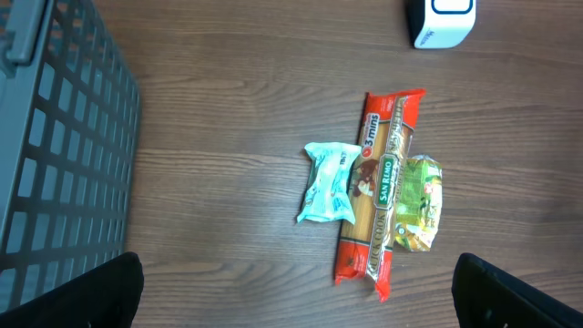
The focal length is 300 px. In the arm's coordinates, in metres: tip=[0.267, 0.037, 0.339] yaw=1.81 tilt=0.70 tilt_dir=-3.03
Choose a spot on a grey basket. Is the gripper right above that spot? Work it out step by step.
Grey basket: pixel (71, 110)
Spot straight below the gripper: (266, 242)
Error right in the image ≈ -0.179 m
Error up in the image ≈ 0.114 m
Image right, in the arm's axes = (cos(yaw), sin(yaw)) = (cos(1.81), sin(1.81)) = (-0.237, 0.972)
Image up, in the arm's axes = (-sin(yaw), cos(yaw)) = (-0.972, -0.237)
Move = error right × image right + error up × image up = -0.179 × (-0.237, 0.972) + 0.114 × (-0.972, -0.237) = (-0.068, -0.201) m
Target = tip + move = (0.267, 0.037) + (-0.068, -0.201) = (0.199, -0.164) m
Length of the move = √((-0.068)² + (-0.201)²) = 0.212 m
Lined up (within 0.02 m)? 0.212 ≥ 0.02, so no
